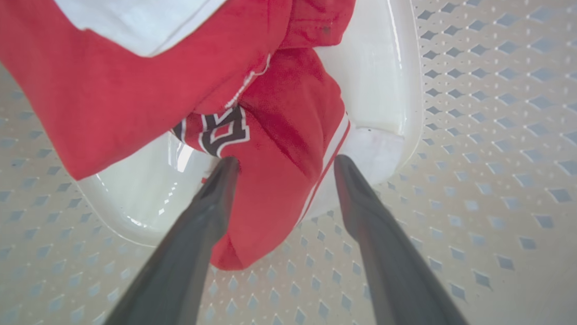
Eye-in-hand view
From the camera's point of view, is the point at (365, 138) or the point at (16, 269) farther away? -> point at (365, 138)
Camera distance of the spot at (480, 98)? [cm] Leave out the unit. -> 14.8
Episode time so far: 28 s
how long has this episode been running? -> It has been running for 28 s.
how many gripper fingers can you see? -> There are two gripper fingers in view.
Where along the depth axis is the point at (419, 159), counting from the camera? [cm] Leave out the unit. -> 20.3
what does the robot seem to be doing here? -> Handling clothes or fabric
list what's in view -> I can see red fabric with white and black details, a white piece at the top, a white container, a patterned metallic-looking surface and the gripper fingers.
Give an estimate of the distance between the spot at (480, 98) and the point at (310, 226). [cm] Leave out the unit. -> 14.1
